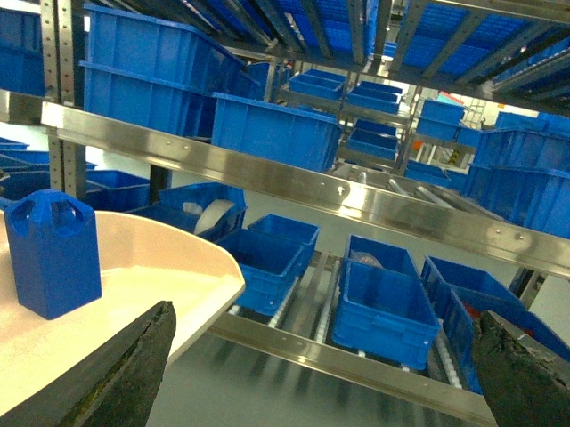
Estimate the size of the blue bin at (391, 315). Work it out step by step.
Actual size ≈ 32.6 cm
Edge pixels: (338, 299), (438, 330)
Apparent size = sqrt((438 - 338)^2 + (330 - 299)^2) = 105 px
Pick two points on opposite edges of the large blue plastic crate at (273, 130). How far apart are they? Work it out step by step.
Actual size ≈ 14.9 cm
Edge pixels: (267, 158), (279, 106)
Apparent size = sqrt((279 - 267)^2 + (158 - 106)^2) = 53 px
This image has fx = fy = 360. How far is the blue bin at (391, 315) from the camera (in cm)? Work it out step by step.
Distance from the camera = focal length * actual size / apparent size = 360 * 32.6 / 105 = 111.8 cm
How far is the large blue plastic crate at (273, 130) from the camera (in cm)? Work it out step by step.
Distance from the camera = focal length * actual size / apparent size = 360 * 14.9 / 53 = 101.2 cm
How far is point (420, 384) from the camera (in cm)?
111.6
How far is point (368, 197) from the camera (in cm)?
96.6
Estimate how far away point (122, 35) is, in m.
1.029
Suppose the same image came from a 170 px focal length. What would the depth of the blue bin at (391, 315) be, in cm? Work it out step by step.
Distance from the camera = focal length * actual size / apparent size = 170 * 32.6 / 105 = 52.8 cm
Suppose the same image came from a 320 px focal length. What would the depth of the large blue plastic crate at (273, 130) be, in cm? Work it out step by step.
Distance from the camera = focal length * actual size / apparent size = 320 * 14.9 / 53 = 90.0 cm
